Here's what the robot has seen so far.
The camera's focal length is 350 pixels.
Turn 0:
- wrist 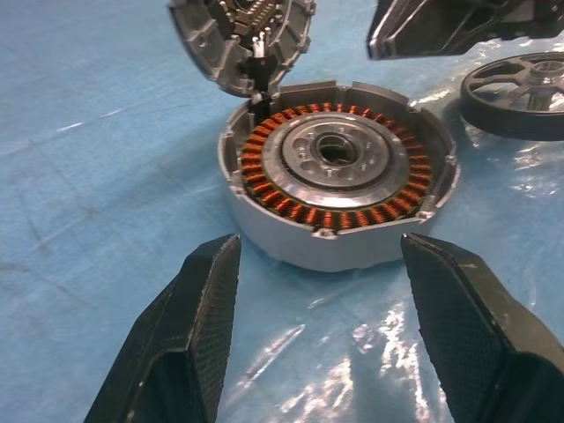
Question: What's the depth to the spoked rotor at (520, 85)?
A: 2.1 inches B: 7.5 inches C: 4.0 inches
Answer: B

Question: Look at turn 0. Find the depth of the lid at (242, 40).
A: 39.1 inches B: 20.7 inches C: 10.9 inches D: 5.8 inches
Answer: D

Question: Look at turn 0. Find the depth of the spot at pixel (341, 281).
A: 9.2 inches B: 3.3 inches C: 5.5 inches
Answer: C

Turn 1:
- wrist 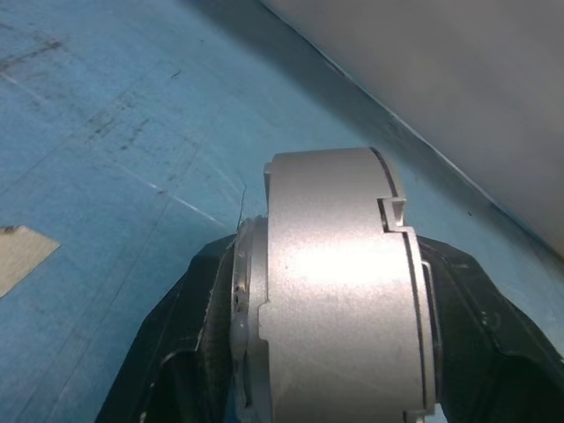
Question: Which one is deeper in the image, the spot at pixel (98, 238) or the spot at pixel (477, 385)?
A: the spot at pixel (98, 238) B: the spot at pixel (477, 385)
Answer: A

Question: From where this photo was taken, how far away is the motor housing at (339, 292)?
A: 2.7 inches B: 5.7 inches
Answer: A

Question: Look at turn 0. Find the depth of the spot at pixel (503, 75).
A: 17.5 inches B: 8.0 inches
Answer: B

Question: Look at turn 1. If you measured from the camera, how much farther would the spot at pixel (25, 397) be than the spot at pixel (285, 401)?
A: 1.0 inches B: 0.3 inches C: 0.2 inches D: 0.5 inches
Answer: A

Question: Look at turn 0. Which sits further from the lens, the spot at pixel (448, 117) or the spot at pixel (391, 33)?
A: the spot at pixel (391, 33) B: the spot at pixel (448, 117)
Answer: B

